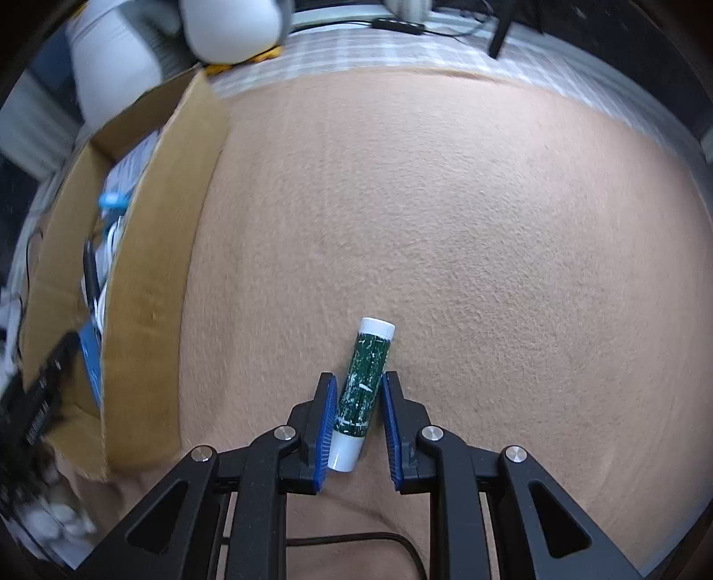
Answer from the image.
Tell me how far into the scene point (217, 439) sits, measured from the camera. about 5.1 inches
Depth reading at point (202, 406)? about 5.3 inches
Of the two, point (295, 175) and point (218, 407), which is closest to the camera? point (218, 407)
